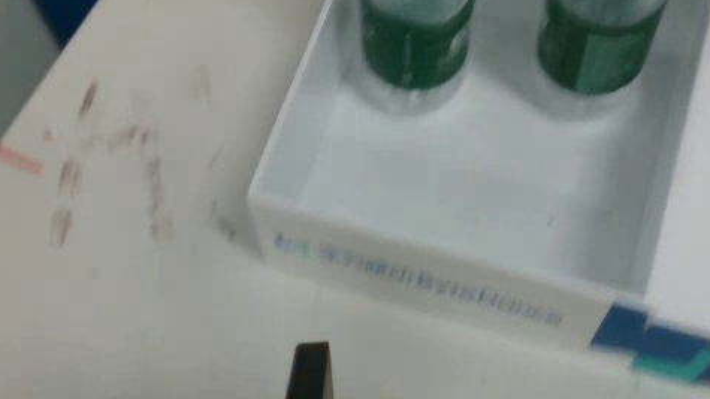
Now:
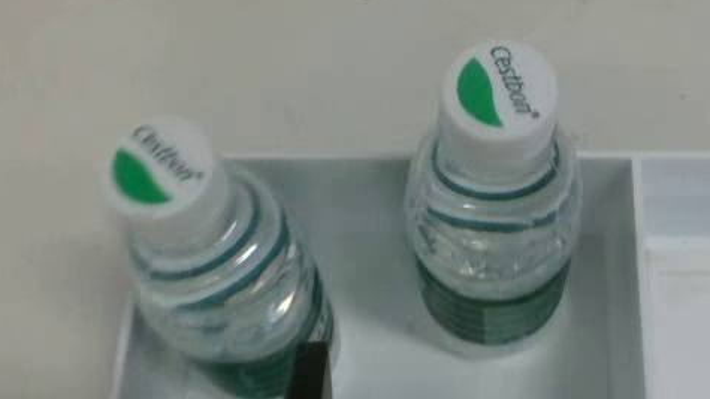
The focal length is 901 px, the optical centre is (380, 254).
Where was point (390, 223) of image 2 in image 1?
[522, 7]
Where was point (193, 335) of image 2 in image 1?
out of view
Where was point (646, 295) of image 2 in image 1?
[706, 56]
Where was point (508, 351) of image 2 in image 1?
[586, 118]
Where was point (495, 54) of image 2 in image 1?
out of view
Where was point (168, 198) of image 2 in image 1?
out of view
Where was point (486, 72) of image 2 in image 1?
out of view
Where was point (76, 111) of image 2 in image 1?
out of view
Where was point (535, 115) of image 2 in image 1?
out of view
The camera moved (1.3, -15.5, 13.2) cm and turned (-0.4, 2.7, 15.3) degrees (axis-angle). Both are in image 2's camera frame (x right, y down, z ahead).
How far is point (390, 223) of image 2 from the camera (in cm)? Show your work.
Same point in image 1: (522, 7)
Lens distortion: small
Corrected for the turn = (522, 7) rotated by (0.4, -2.7, -15.3) degrees = (409, -22)
Parallax in y = -22 - 223 = -245 px
Pixels from centre = -22 - 254 = -276 px
Depth = (focal length * move down - pixels from centre * move ahead) / parallax = (901 * (-15.5) - (-276) * 13.2) / (-245) = (-13965.5 - (-3643.2)) / (-245) = -10322.3 / (-245) = 42.1 cm
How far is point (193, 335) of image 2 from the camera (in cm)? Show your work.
Same point in image 1: out of view, so can't triangulate
Estimated depth ≈ 30.3 cm
